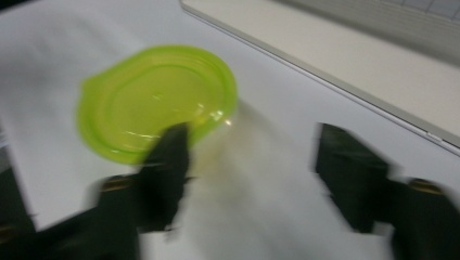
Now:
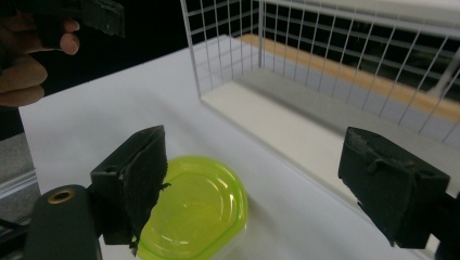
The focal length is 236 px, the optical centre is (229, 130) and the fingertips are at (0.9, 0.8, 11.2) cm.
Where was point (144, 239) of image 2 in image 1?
[104, 135]
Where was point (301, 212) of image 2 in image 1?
[309, 116]
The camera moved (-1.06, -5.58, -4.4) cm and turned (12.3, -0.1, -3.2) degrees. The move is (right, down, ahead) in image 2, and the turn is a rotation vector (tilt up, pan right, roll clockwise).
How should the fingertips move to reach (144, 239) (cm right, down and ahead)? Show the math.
Match in image 1: (104, 135)
Lens distortion: small
With the camera's turn undone = (104, 135) rotated by (-12.3, 0.1, 3.2) degrees = (100, 179)
Parallax in y = 179 - 239 = -60 px
Pixels from centre = 179 - 130 = 49 px
Depth = (focal length * move down - pixels from centre * move ahead) / parallax = (236 * (-5.58) - 49 * (-4.4)) / (-60) = (-1316.88 - (-215.6)) / (-60) = -1101.28 / (-60) = 18.4 cm
Right of the camera = (x - centre x) * depth / focal length = (144 - 229) * 18.4 / 236 = -6.6 cm
Down from the camera = (y - centre y) * depth / focal length = (239 - 130) * 18.4 / 236 = 8.5 cm
From the fingertips = (right, down, depth) - fingertips = (-6.6, 8.5, 18.4) - (0.9, 0.8, 11.2) = (-7.5, 7.7, 7.2) cm
Would the fingertips close on that exact spot? no
